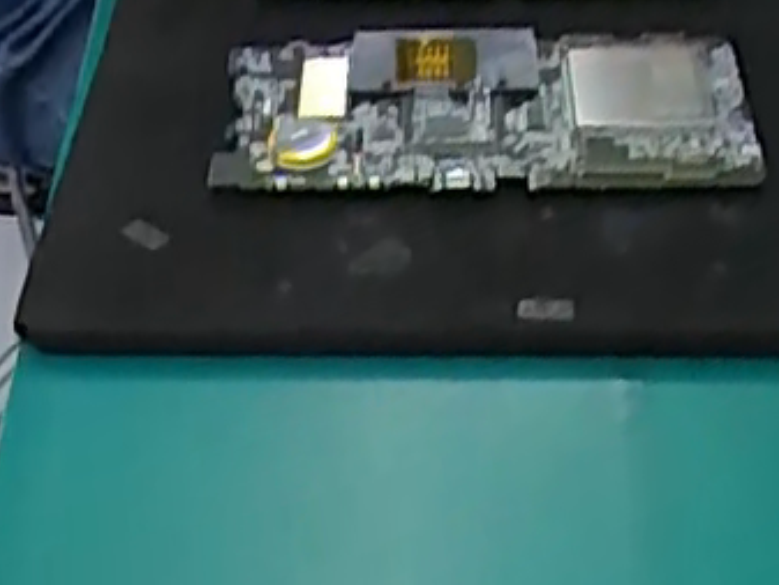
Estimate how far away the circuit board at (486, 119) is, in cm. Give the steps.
Opposite edges: (233, 112), (750, 109)
True size: about 14.9 cm
Size in the image = sqrt((750 - 233)^2 + (112 - 109)^2) = 517 px
Focal length: about 1290 px
Distance = focal length * true size / size in the image = 1290 * 14.9 / 517 = 37.2 cm
